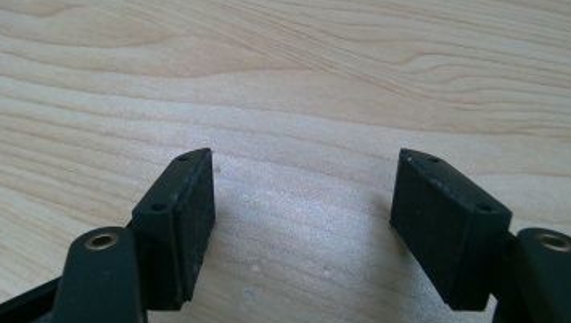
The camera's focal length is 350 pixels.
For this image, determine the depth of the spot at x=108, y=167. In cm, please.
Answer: Its depth is about 12.1 cm.
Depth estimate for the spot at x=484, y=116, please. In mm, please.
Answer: Roughly 134 mm from the viewpoint.
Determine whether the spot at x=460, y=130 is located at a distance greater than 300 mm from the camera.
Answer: no
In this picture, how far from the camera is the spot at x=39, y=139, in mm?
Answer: Roughly 125 mm from the viewpoint.
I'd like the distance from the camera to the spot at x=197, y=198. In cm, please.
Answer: About 8.0 cm.
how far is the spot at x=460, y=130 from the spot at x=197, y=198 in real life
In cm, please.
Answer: Close to 10.1 cm.
